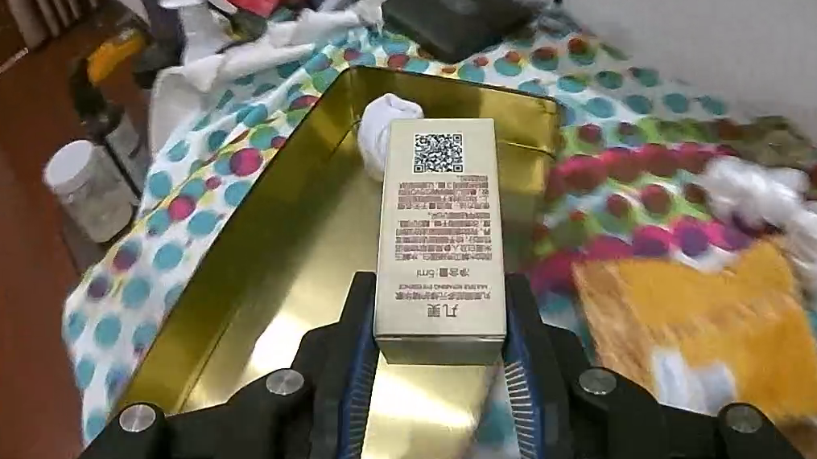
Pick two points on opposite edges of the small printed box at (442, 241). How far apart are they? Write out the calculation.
True span ≈ 2.8 cm
Opposite edges: (379, 241), (501, 241)
Span in the image = 501 − 379 = 122 px
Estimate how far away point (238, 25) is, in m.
0.543
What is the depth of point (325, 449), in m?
0.066
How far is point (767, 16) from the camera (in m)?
0.306
